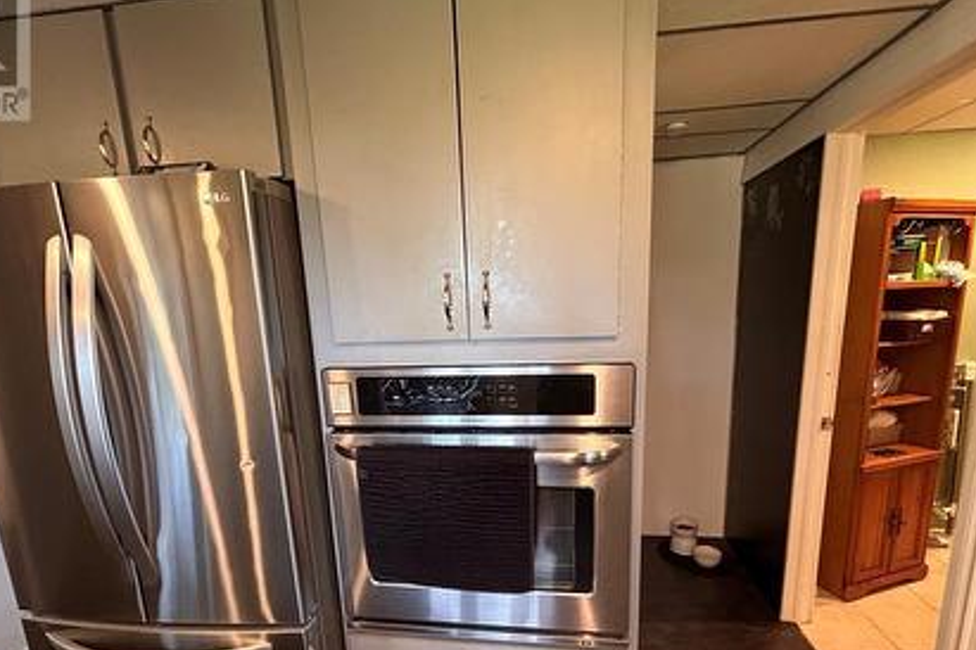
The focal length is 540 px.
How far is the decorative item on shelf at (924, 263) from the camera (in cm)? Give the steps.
Opposite edges: (923, 239), (923, 280)
Actual size ≈ 18.5 cm
Apparent size = 280 - 239 = 41 px
Distance from the camera = focal length · actual size / apparent size = 540 · 18.5 / 41 = 243.7 cm
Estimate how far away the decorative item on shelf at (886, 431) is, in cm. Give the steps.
Opposite edges: (884, 409), (884, 446)
Actual size ≈ 18.1 cm
Apparent size = 446 - 409 = 37 px
Distance from the camera = focal length · actual size / apparent size = 540 · 18.1 / 37 = 264.2 cm
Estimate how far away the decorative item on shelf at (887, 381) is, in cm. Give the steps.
Opposite edges: (882, 363), (882, 396)
Actual size ≈ 16.0 cm
Apparent size = 396 - 363 = 33 px
Distance from the camera = focal length · actual size / apparent size = 540 · 16.0 / 33 = 261.8 cm
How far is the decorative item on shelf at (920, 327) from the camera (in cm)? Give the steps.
Opposite edges: (880, 324), (952, 321)
Actual size ≈ 33.1 cm
Apparent size = √((952 - 880)² + (324 - 321)²) = 72 px
Distance from the camera = focal length · actual size / apparent size = 540 · 33.1 / 72 = 248.2 cm
